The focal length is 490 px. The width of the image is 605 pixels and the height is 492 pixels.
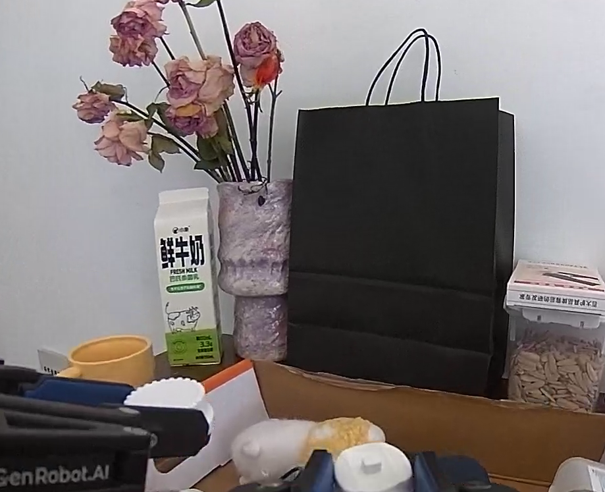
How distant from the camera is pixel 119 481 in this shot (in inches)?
4.37

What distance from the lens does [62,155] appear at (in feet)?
3.56

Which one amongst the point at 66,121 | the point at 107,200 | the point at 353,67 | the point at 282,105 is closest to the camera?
the point at 353,67

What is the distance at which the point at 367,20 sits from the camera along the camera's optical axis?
640 mm

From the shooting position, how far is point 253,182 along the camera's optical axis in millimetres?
609

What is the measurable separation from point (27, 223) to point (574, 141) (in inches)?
51.19

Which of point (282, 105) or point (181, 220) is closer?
point (181, 220)

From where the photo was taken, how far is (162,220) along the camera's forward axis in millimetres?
626

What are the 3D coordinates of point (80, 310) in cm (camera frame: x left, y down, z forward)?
(54.1, 13.1, 109.5)

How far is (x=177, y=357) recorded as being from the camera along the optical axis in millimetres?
641

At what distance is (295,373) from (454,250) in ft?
0.67

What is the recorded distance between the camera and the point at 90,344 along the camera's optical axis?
0.51m

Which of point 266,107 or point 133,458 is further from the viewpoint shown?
point 266,107

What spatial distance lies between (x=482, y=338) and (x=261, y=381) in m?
0.23

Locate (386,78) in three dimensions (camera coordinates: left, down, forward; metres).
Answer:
(-0.104, -0.228, 0.624)

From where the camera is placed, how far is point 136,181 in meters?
0.93

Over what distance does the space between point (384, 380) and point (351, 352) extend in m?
0.05

